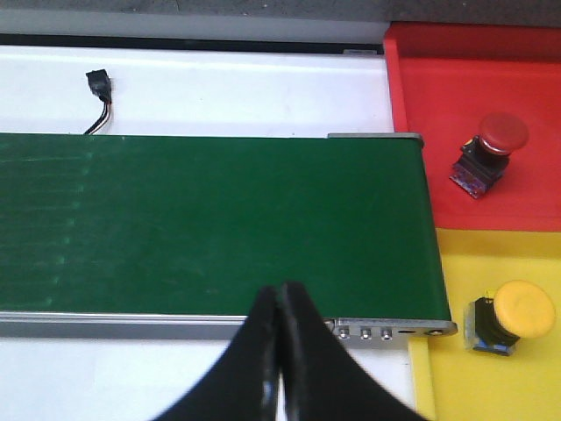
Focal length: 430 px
Prompt: Starting from the centre of the picture, which direction leads toward the yellow button at (524, 310), left or right?
Response: right

Prompt: With pixel x growing to the right, is the gripper's x-coordinate smaller or larger than the yellow button at (524, 310)'s in the camera image?
Response: smaller

Prompt: Which way should the gripper move sideways to back away from the red button at (503, 132), right or left, from the camera's view?
Response: left

